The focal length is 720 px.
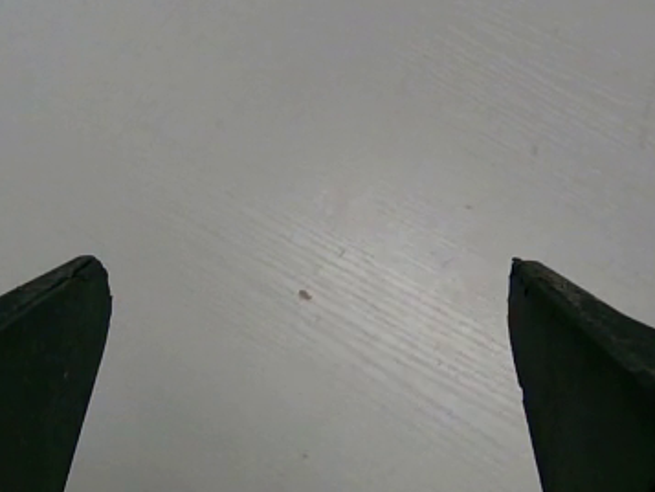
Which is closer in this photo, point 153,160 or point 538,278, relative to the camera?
point 538,278

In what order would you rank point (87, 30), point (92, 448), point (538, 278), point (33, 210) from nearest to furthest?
1. point (538, 278)
2. point (92, 448)
3. point (33, 210)
4. point (87, 30)

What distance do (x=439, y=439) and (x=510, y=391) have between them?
1.74 inches

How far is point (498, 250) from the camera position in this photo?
0.388 meters

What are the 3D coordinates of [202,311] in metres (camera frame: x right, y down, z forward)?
(-0.064, 0.033, 0.373)

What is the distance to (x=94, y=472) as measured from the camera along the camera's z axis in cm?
35.4

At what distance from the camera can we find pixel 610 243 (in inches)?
15.42

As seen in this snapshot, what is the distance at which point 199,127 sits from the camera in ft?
1.297

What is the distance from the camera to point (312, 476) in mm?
358

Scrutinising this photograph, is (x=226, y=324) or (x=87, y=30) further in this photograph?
(x=87, y=30)

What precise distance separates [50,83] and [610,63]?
323 millimetres

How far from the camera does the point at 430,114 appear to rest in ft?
1.323

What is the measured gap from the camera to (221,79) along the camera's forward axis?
40.2cm

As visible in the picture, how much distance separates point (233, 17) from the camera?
0.412 meters

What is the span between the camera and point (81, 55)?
15.84 inches

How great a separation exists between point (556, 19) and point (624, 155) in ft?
0.300

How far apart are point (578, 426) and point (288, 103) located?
12.48 inches

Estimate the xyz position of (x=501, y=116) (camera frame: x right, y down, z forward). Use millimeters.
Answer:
(99, -74, 405)

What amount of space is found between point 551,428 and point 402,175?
282mm

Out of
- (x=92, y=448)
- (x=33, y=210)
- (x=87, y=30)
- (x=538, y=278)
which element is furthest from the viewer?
(x=87, y=30)

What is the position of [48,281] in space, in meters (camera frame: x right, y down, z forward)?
(-0.049, 0.006, 0.126)

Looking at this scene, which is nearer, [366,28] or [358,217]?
[358,217]

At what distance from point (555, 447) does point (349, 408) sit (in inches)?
9.90
